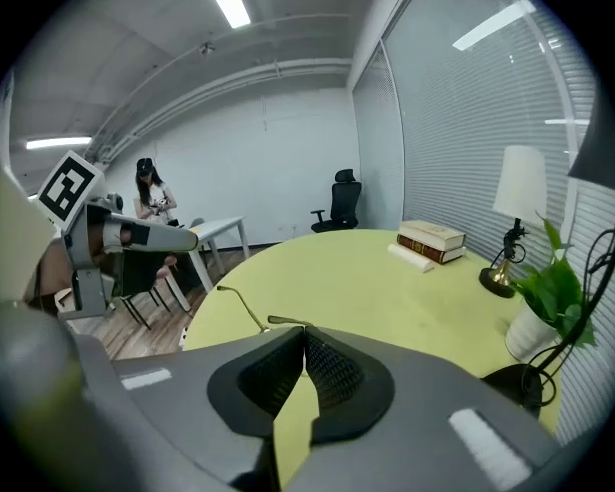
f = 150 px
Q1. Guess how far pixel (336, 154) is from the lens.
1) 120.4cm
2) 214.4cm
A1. 2)

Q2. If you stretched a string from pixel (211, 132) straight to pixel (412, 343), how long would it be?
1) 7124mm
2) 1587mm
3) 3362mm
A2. 3)

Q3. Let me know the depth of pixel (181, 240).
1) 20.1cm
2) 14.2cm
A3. 2)

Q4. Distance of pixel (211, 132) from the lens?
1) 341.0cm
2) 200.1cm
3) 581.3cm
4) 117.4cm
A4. 2)

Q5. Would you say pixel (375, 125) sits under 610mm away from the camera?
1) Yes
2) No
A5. 2)

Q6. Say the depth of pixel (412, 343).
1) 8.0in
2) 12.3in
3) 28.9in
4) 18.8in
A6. 1)

